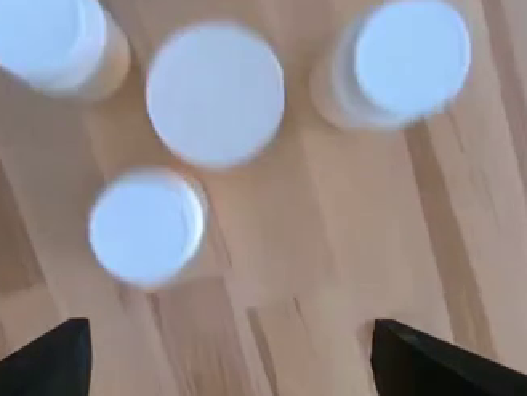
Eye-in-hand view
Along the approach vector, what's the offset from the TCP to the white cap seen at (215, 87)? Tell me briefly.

Estimated 0.078 meters.

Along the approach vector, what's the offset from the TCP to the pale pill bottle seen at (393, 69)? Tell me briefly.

Estimated 0.071 meters.

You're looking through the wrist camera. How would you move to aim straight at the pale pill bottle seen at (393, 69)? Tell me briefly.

Jog 0.051 meters right and 0.052 meters up.

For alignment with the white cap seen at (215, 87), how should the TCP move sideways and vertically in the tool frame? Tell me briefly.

Translate 0.003 meters left and 0.046 meters up.

